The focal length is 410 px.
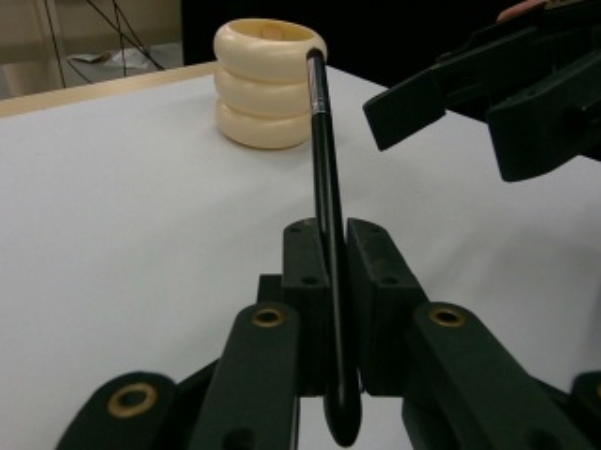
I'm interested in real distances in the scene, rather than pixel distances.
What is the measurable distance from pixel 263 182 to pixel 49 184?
16.3 cm

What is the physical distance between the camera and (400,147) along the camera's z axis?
0.437 metres

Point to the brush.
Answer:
(323, 160)

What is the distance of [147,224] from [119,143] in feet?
0.413

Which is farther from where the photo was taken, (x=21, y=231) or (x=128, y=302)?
(x=21, y=231)

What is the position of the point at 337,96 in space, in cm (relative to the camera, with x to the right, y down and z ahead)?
(4.8, -16.8, 53.2)

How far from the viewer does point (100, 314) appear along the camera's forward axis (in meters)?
0.216

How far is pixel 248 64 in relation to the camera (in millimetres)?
334

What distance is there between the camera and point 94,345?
0.201 meters

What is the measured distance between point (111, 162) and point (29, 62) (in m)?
1.594

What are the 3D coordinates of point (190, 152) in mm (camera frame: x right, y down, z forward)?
(-100, -66, 368)

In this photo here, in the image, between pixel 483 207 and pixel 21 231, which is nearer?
pixel 21 231

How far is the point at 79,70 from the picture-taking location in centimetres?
182.9

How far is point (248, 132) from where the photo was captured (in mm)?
371

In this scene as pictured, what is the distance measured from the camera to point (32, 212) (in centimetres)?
27.4

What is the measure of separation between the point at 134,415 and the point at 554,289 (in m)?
0.309

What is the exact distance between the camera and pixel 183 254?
0.262m

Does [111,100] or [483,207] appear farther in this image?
[111,100]
